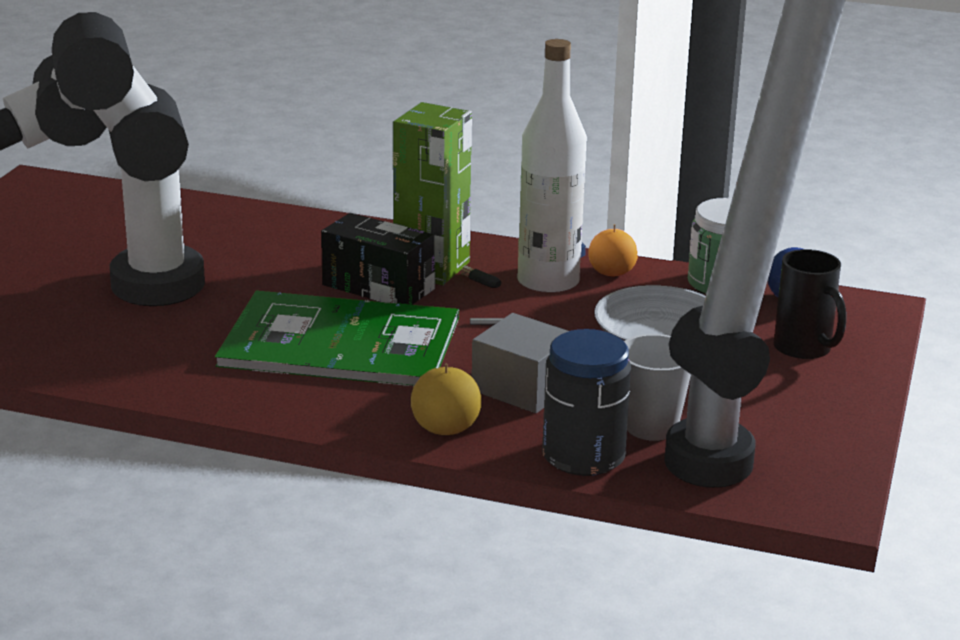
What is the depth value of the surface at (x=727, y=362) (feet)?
5.5 ft
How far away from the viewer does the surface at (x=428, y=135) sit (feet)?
6.8 ft
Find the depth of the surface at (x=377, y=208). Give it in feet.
15.1 ft
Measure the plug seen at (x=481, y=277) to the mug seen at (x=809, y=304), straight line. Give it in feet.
1.3 ft
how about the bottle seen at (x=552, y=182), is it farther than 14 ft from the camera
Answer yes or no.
No
